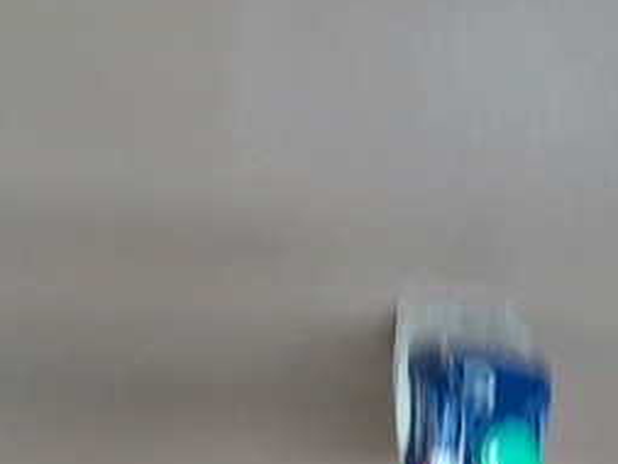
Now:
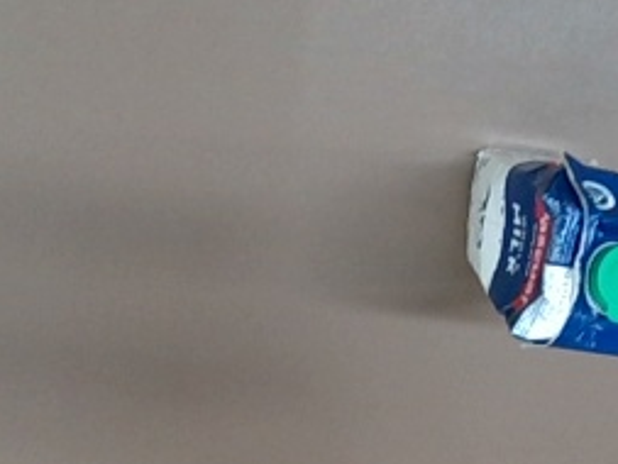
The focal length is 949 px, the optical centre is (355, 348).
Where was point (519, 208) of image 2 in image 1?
[415, 386]
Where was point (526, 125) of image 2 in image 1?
[440, 272]
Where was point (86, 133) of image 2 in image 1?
[27, 315]
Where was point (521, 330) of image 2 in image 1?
out of view
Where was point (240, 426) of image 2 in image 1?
out of view
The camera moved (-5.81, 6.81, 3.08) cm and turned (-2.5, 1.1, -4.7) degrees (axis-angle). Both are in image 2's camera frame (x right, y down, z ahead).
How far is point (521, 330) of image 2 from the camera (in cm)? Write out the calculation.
Same point in image 1: out of view, so can't triangulate
Depth by eye ≈ 42.2 cm
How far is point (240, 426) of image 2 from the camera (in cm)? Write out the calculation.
Same point in image 1: out of view, so can't triangulate
Depth by eye ≈ 64.1 cm
